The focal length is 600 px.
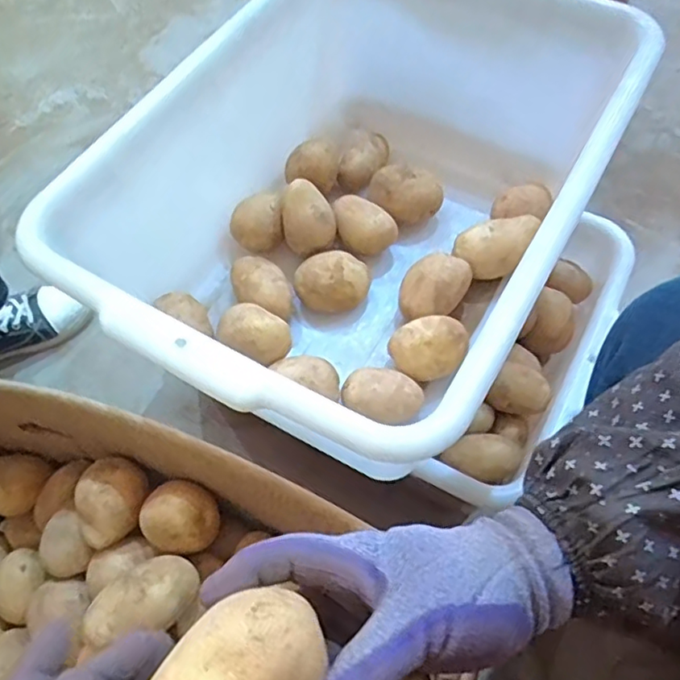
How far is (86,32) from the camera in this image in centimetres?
128.2

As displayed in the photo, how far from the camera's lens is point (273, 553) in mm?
274

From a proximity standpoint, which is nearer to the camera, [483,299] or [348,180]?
[483,299]

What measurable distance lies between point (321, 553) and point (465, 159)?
612 mm

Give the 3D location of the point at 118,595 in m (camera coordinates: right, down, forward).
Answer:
(-0.159, 0.184, 0.431)

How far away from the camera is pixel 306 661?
230 millimetres

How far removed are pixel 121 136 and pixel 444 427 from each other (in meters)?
0.366

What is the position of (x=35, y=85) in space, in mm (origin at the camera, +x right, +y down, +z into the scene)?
(-605, -506, 1191)

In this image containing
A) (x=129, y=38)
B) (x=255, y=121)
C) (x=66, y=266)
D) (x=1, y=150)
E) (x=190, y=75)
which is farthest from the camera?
(x=129, y=38)

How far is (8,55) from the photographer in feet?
4.076

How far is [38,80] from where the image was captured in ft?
3.933

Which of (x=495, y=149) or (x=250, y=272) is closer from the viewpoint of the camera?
(x=250, y=272)

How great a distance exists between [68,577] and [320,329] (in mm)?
323

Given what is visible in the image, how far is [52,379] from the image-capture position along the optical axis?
2.963 feet

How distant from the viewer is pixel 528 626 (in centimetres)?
26.6

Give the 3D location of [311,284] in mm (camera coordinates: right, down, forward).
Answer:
(-29, -58, 616)

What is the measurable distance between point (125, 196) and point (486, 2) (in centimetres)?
41.9

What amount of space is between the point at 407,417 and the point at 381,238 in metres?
0.207

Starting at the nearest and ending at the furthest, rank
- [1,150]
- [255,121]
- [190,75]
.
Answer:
[190,75] < [255,121] < [1,150]

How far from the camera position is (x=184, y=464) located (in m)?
0.448

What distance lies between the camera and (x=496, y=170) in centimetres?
75.2

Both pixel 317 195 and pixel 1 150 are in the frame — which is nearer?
pixel 317 195

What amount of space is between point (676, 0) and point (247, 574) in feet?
5.481
